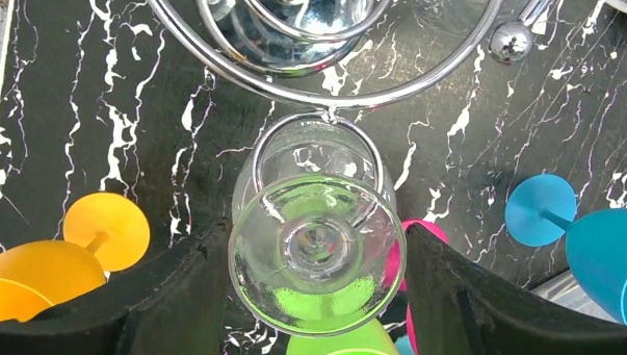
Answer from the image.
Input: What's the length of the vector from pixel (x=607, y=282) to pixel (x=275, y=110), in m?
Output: 0.279
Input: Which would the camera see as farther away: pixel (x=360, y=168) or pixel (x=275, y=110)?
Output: pixel (x=275, y=110)
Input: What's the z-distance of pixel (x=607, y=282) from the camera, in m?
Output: 0.286
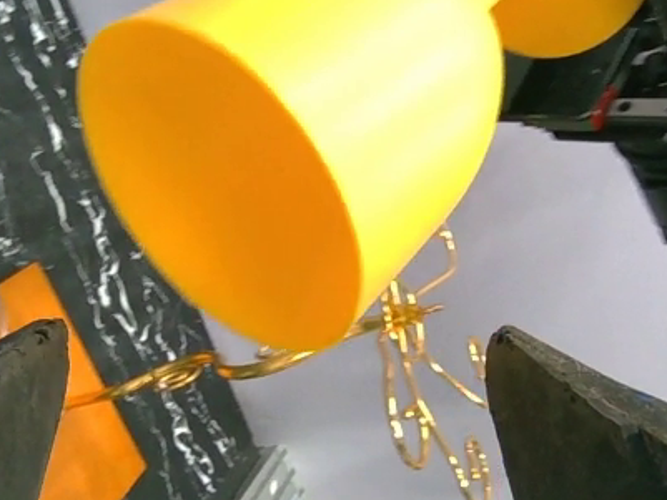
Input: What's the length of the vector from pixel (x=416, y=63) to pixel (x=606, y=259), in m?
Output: 0.597
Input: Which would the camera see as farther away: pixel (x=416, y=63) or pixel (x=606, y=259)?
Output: pixel (x=606, y=259)
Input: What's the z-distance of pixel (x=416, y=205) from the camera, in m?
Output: 0.153
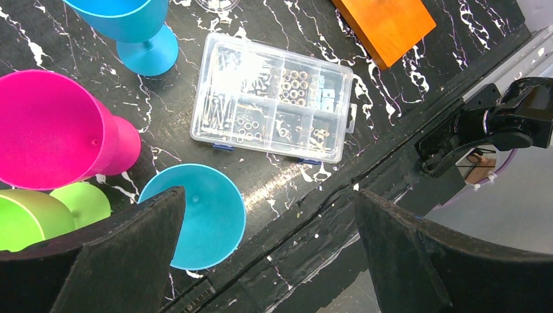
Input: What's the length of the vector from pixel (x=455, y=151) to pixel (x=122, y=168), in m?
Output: 0.500
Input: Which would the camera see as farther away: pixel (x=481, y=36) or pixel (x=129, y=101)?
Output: pixel (x=481, y=36)
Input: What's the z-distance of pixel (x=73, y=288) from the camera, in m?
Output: 0.066
